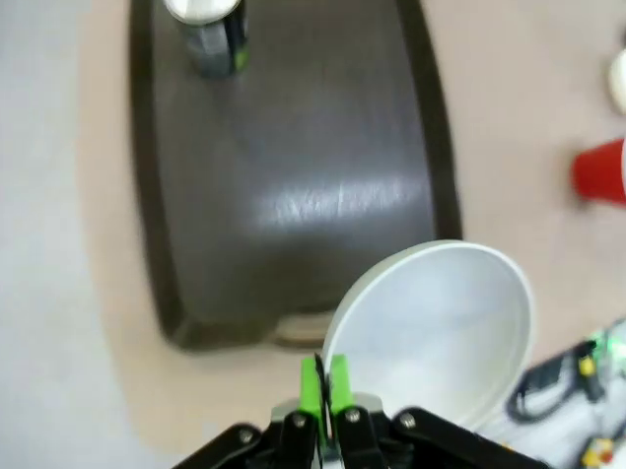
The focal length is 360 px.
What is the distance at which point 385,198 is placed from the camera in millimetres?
331

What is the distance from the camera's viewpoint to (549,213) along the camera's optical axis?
37.2 cm

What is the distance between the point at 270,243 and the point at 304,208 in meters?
0.043

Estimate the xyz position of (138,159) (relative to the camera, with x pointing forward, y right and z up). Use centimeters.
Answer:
(27.4, -14.8, 6.4)

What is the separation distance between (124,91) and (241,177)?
0.460ft

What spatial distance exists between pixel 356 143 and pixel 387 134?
0.109 ft

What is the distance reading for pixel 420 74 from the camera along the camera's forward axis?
1.054ft

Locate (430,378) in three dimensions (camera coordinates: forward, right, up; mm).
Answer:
(165, 60, -73)

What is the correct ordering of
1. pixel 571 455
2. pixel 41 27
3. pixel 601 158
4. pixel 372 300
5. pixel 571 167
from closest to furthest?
pixel 372 300 → pixel 41 27 → pixel 601 158 → pixel 571 167 → pixel 571 455

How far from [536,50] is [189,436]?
610 mm

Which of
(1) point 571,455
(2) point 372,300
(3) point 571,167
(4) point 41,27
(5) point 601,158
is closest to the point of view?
(2) point 372,300

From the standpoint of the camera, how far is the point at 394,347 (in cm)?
16.0

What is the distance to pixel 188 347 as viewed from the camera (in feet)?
0.947

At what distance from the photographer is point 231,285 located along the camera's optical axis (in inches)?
12.26

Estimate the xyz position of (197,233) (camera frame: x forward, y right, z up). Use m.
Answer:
(0.303, -0.101, 0.001)

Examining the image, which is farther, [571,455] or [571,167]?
[571,455]

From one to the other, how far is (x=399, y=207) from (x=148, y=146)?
0.237m

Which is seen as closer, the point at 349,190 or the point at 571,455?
the point at 349,190

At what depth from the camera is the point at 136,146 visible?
0.273m

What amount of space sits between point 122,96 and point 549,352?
22.85 inches

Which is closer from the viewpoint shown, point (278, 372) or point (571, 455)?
point (278, 372)

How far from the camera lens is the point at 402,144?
330 mm

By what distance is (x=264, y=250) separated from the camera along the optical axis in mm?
315
